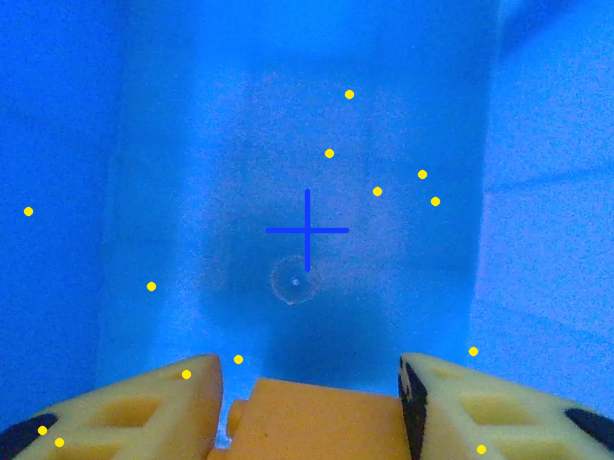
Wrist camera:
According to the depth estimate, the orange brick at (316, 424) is 82 millimeters from the camera.
